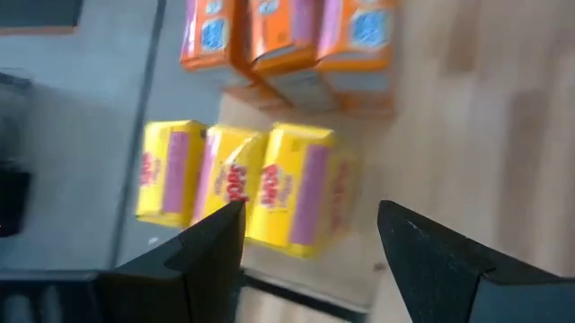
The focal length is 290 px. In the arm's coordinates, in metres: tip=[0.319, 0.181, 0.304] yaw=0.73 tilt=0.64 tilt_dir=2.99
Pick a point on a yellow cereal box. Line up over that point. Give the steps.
Yellow cereal box: pixel (234, 144)
Spot straight below the gripper: (398, 205)
Gap right in the picture ≈ -0.065 m
Gap up in the picture ≈ 0.038 m
Picture right, in the arm's axes = (cos(yaw), sin(yaw)) = (cos(0.73), sin(0.73)) = (0.745, 0.667)
Picture up, in the arm's axes = (-sin(yaw), cos(yaw)) = (-0.667, 0.745)
Move = gap right × picture right + gap up × picture up = -0.065 × (0.745, 0.667) + 0.038 × (-0.667, 0.745) = (-0.074, -0.015) m
New position = tip + move = (0.319, 0.181) + (-0.074, -0.015) = (0.245, 0.166) m
Distance to move = √((-0.074)² + (-0.015)²) = 0.076 m
Lined up before moving (within 0.02 m)? 0.076 ≥ 0.02, so no
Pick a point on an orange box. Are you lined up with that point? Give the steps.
Orange box: pixel (286, 19)
Spot straight below the gripper: (398, 205)
Gap right in the picture ≈ -0.030 m
Gap up in the picture ≈ 0.110 m
Picture right, in the arm's axes = (cos(yaw), sin(yaw)) = (cos(0.73), sin(0.73)) = (0.745, 0.667)
Picture up, in the arm's axes = (-sin(yaw), cos(yaw)) = (-0.667, 0.745)
Move = gap right × picture right + gap up × picture up = -0.030 × (0.745, 0.667) + 0.110 × (-0.667, 0.745) = (-0.096, 0.062) m
New position = tip + move = (0.319, 0.181) + (-0.096, 0.062) = (0.223, 0.243) m
Distance to move = √((-0.096)² + 0.062²) = 0.114 m
Lined up (within 0.02 m)? 0.114 ≥ 0.02, so no
